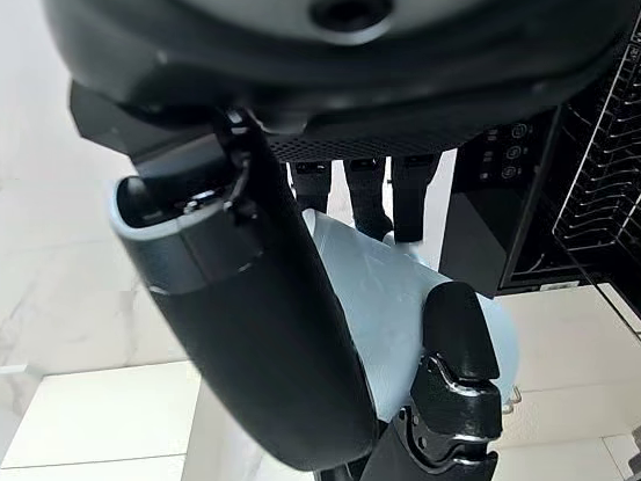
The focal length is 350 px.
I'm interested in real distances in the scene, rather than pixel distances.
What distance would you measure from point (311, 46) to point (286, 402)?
6.4cm

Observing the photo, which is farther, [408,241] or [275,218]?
[408,241]

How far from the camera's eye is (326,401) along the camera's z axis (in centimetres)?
7.4

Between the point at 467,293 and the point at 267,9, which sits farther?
the point at 467,293

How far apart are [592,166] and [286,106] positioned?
1.816 ft

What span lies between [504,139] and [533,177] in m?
0.076

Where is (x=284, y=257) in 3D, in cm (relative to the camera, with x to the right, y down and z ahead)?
(-0.7, 0.3, 6.4)

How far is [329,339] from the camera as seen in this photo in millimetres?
73

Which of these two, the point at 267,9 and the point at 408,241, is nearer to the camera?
the point at 267,9

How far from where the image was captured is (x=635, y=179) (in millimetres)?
482

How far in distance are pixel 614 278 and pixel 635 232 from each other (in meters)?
0.082

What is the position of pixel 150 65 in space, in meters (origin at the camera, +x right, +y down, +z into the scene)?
(-0.022, -0.023, 0.046)

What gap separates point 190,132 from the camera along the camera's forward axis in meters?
0.054

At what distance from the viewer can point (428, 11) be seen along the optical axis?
0.043 meters

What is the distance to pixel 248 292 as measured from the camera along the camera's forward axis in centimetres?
6.2

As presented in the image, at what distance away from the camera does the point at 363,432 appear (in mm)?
84

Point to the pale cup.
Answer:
(380,305)

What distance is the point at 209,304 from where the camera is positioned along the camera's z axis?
61 millimetres
